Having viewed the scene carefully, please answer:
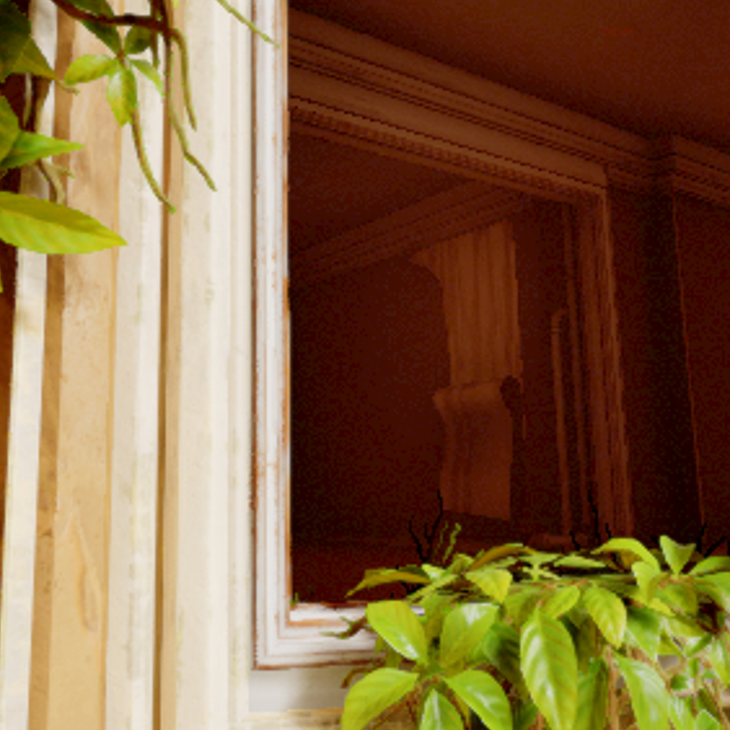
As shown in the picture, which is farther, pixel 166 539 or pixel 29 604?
pixel 166 539

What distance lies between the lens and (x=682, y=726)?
127 centimetres

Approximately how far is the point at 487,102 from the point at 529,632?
5.69 meters

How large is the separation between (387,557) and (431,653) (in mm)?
7002

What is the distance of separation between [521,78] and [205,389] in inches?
230

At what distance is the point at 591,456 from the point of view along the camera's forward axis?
23.2ft

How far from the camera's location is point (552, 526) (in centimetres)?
757

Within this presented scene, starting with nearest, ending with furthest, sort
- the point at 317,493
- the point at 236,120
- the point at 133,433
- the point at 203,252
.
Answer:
1. the point at 133,433
2. the point at 203,252
3. the point at 236,120
4. the point at 317,493

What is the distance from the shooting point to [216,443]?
1243 millimetres

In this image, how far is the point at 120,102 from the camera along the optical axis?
1024 mm

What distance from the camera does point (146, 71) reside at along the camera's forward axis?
1.03 metres

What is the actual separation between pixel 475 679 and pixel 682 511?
6.72m

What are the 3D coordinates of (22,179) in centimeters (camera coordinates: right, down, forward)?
(-45, -25, 110)

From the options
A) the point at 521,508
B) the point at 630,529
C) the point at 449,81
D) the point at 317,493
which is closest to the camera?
the point at 449,81

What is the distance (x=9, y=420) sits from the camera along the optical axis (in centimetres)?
108

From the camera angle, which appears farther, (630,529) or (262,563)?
(630,529)

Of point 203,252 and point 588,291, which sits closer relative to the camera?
point 203,252

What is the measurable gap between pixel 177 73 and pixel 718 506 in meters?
7.20

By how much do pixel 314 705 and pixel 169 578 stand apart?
324 millimetres

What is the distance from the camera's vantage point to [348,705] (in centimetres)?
125

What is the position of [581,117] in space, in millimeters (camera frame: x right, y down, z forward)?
(1877, -2152, 7043)

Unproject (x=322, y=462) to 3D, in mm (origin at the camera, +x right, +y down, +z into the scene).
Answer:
(-542, 1230, 10756)

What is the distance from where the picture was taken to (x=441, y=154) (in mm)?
6063
